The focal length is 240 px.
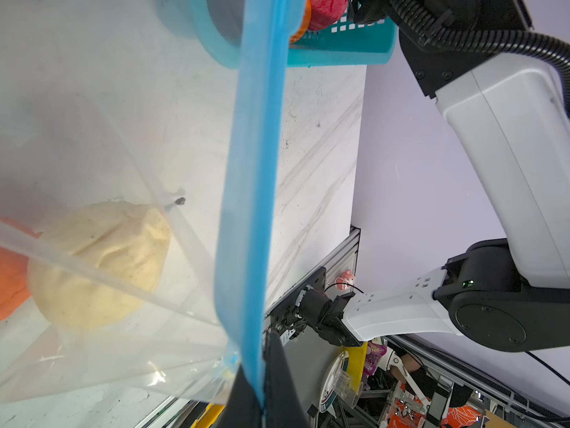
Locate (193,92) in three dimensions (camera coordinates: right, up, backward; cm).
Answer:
(-9.9, 12.1, -24.9)

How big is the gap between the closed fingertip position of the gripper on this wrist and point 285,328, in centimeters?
46.1

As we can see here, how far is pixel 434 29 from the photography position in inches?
6.43

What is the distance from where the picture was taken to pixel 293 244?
0.48 m

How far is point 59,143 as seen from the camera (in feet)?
0.57

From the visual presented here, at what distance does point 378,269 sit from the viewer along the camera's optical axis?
0.79 metres

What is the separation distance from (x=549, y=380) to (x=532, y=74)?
783mm

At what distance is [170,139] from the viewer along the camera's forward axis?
9.49 inches

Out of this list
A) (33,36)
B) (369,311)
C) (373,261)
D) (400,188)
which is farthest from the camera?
(373,261)

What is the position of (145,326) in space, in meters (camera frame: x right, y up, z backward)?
(-0.162, -0.120, -0.265)

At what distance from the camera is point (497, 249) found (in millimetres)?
256

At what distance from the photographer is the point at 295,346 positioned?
593 millimetres

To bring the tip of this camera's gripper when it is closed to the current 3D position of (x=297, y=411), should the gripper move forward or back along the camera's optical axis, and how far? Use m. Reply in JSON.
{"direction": "back", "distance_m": 0.033}

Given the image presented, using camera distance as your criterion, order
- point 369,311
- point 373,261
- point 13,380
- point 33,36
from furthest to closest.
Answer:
point 373,261 → point 369,311 → point 13,380 → point 33,36

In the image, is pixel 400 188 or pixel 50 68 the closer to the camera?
pixel 50 68

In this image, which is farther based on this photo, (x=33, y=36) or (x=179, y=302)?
(x=179, y=302)

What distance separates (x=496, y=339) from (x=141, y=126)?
375 mm

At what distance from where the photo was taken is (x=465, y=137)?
0.639 ft

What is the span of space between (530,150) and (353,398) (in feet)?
3.20

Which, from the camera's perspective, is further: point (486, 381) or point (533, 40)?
point (486, 381)

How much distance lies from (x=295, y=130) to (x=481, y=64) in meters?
0.26

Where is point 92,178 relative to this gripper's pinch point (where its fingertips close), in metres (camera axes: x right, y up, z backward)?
(-0.159, 0.079, -0.101)

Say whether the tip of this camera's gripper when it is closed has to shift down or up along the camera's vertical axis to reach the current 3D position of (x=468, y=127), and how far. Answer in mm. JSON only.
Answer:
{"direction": "up", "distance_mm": 111}

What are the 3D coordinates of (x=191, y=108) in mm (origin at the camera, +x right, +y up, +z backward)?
(-102, 107, -251)

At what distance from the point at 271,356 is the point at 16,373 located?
0.26 metres

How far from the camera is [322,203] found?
53.9 cm

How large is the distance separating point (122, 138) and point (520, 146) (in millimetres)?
314
